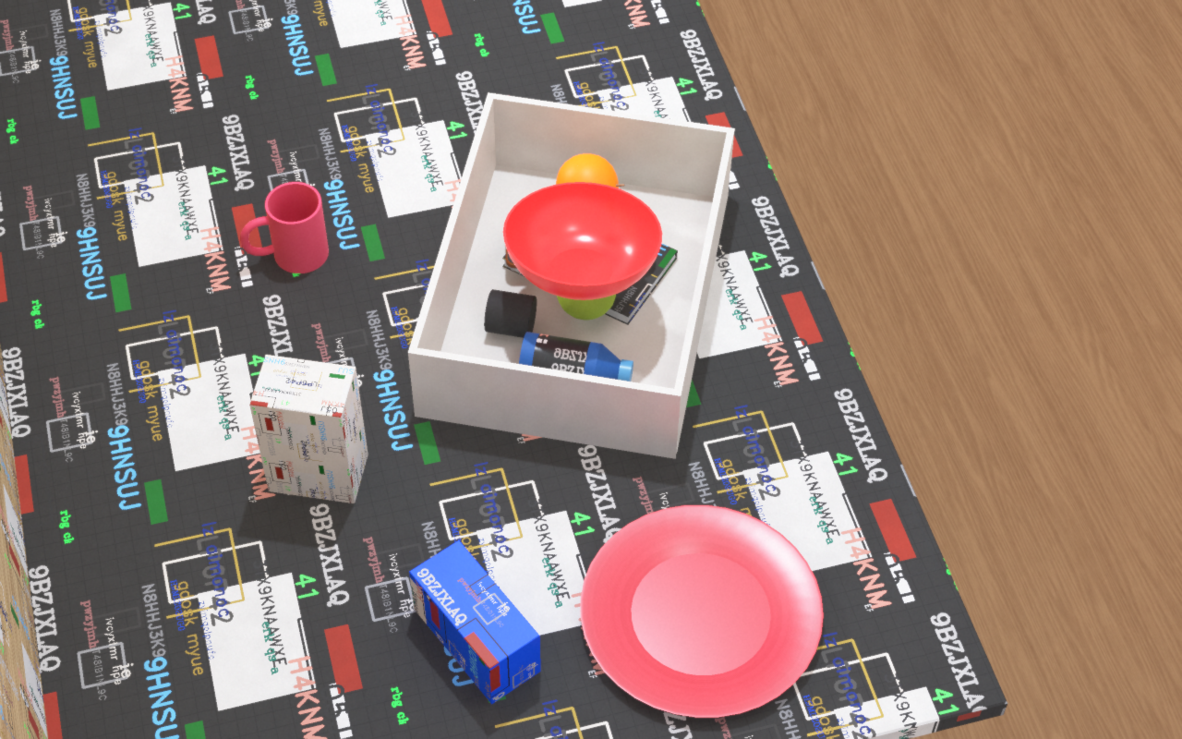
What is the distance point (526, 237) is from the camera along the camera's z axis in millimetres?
2264

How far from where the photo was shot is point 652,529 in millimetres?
2143

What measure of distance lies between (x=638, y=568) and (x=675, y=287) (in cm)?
39.4

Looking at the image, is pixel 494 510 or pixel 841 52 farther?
pixel 841 52

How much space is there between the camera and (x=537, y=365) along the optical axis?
222.7 cm

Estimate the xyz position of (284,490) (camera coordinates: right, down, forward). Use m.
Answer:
(-0.336, 0.132, 2.175)

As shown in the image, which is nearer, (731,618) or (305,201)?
(731,618)

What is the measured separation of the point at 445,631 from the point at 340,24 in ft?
3.13

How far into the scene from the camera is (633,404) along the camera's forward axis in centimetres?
214.7

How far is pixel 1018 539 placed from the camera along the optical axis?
312.5cm

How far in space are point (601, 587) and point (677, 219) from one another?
0.53m

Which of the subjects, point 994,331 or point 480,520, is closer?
point 480,520

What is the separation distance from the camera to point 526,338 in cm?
223.8

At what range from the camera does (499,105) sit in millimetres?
2387

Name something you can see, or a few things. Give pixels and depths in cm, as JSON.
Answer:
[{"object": "bottle", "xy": [573, 357], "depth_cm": 222.4}, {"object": "bowl", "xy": [582, 239], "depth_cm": 229.2}]

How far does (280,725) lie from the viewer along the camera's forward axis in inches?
79.30

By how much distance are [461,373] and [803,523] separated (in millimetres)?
409

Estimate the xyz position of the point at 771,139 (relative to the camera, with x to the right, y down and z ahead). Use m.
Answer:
(0.332, -0.423, 3.636)
